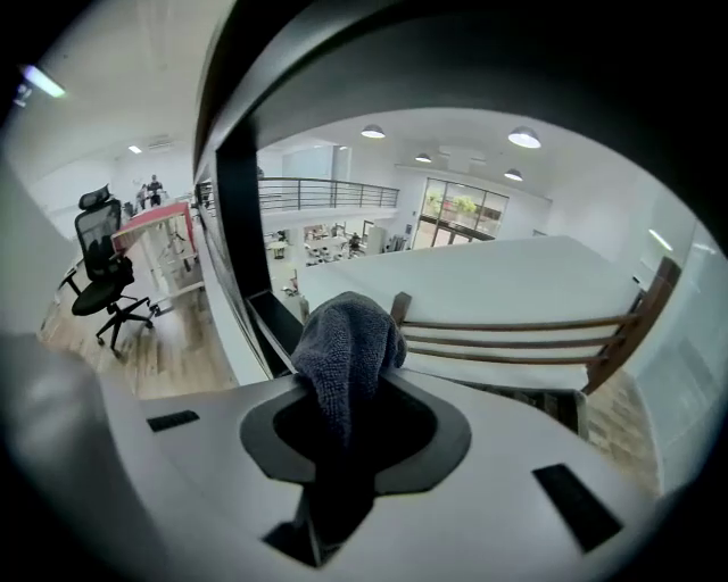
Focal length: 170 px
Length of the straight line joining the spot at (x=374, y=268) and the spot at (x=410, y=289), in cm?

Roughly 50.1 cm.

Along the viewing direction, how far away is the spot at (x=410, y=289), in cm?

Roughly 179.1 cm from the viewpoint.

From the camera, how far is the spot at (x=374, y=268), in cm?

It's about 204.2 cm away.

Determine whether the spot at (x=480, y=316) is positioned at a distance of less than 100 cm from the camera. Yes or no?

No

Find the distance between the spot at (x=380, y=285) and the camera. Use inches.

About 81.4 in.

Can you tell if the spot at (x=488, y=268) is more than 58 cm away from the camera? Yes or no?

Yes

